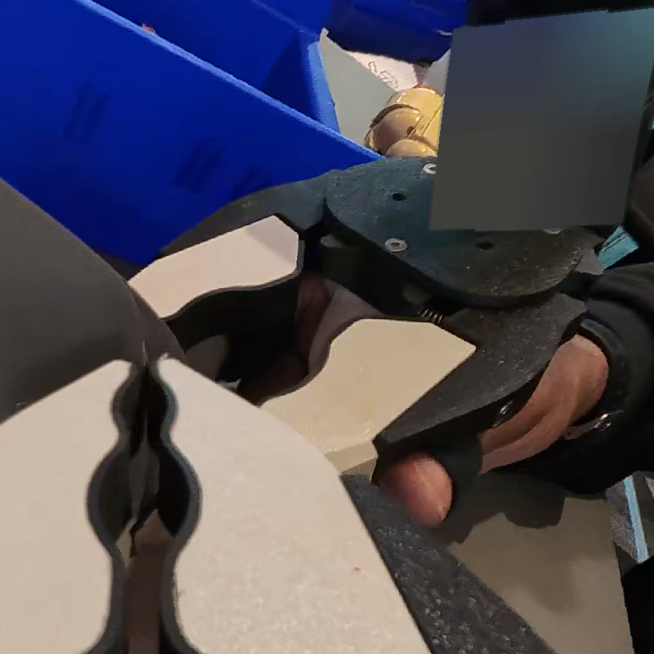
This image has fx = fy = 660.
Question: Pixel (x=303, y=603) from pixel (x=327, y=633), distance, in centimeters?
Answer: 0.4

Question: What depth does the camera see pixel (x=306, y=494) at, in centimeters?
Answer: 9.1

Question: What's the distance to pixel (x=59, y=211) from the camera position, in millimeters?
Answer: 265

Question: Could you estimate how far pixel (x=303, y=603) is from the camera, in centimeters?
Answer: 7.3

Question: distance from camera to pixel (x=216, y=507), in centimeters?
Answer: 8.6

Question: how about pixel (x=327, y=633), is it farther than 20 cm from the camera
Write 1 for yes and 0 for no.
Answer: 0

